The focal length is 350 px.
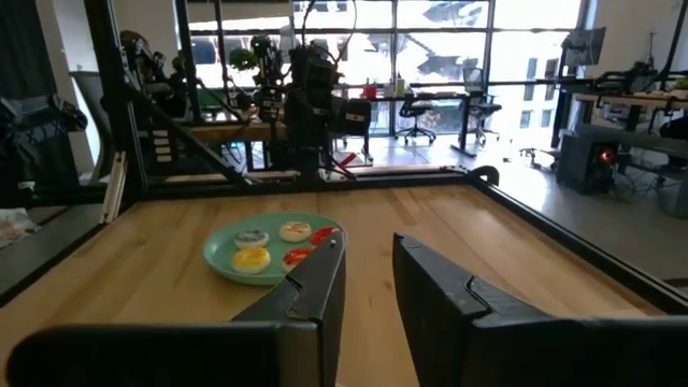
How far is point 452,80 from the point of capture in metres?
4.57

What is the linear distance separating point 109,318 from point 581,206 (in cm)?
358.8

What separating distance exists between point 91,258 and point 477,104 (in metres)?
4.84

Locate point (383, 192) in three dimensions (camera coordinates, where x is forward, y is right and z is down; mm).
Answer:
(756, 89, 1)

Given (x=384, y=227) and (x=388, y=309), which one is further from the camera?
(x=384, y=227)

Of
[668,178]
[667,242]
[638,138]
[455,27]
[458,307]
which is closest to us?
[458,307]

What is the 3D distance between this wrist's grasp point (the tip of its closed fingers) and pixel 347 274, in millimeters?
356

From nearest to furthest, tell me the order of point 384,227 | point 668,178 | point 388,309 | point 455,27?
1. point 388,309
2. point 384,227
3. point 668,178
4. point 455,27

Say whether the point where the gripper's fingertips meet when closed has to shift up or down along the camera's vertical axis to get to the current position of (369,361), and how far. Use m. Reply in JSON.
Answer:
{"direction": "down", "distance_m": 0.134}

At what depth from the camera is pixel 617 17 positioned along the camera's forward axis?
12.711 ft

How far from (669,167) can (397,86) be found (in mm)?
2925

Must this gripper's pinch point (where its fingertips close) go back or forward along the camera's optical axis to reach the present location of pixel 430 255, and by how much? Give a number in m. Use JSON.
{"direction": "back", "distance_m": 0.020}

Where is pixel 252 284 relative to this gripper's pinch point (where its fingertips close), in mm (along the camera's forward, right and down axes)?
(308, -117, 91)

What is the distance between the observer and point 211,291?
16.45 inches

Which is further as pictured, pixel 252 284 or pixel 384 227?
pixel 384 227

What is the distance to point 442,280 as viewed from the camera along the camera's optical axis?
0.246 ft

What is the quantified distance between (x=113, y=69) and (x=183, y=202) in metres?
0.28

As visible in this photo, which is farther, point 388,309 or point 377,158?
point 377,158

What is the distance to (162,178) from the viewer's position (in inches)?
31.97

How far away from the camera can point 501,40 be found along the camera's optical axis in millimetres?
4429

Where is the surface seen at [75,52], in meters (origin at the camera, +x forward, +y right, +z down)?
(2.858, -2.193, -1.156)

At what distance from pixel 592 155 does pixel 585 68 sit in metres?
1.45

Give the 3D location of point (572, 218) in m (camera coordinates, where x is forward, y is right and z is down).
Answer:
(2.833, 1.882, 0.216)

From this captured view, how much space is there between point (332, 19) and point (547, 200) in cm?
305.5

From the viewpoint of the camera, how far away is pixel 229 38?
10.713 ft

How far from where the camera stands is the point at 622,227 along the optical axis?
2.67 metres

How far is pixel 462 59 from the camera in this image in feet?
14.75
